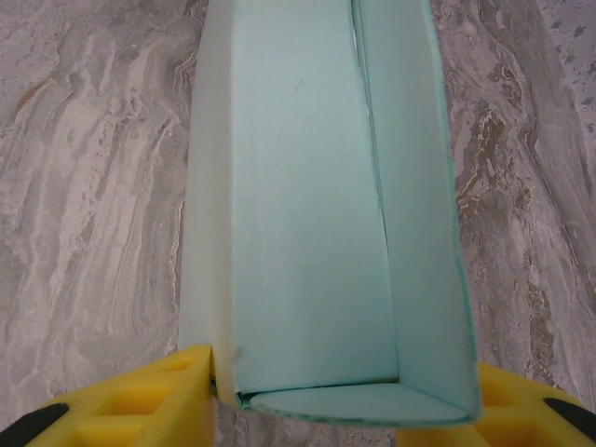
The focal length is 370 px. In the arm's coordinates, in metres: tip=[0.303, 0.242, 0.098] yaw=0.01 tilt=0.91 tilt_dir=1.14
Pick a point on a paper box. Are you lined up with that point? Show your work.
Paper box: at (307, 214)
Going straight down, the gripper lands at: (303, 361)
Gap right in the image ≈ -0.010 m
Gap up in the image ≈ 0.031 m
Image right, in the arm's axes = (cos(yaw), sin(yaw)) = (cos(0.01), sin(0.01)) = (1.000, 0.010)
Image up, in the arm's axes = (-sin(yaw), cos(yaw)) = (-0.010, 1.000)
Move = gap right × image right + gap up × image up = -0.010 × (1.000, 0.010) + 0.031 × (-0.010, 1.000) = (-0.010, 0.031) m
New position = tip + move = (0.303, 0.242) + (-0.010, 0.031) = (0.293, 0.273) m
Distance to move = √((-0.010)² + 0.031²) = 0.033 m
Lined up (within 0.02 m)? 0.033 ≥ 0.02, so no
